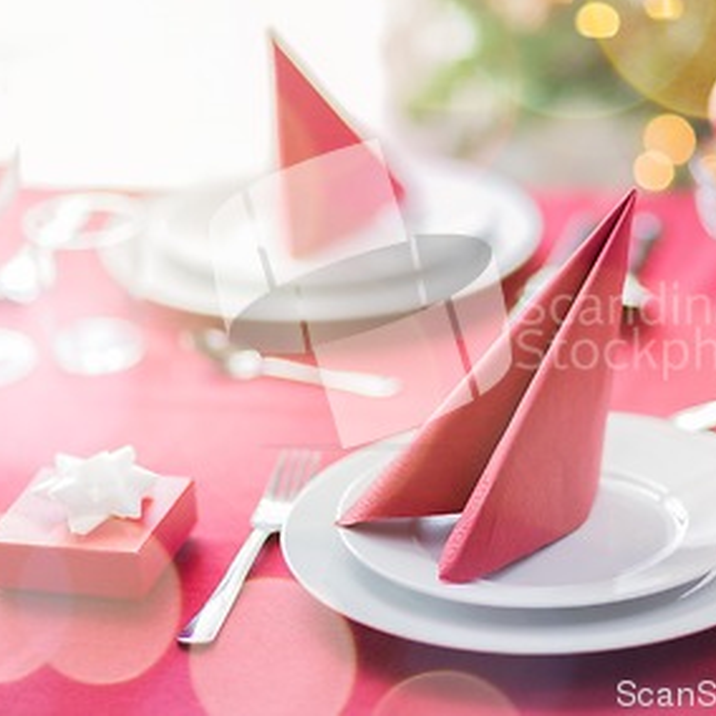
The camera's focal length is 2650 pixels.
At its longest, the pink folded napkin seen at 518,424 measures roughly 0.2 meters.
The z-distance from the camera to the pink folded napkin seen at 518,424 is 1.3 meters.
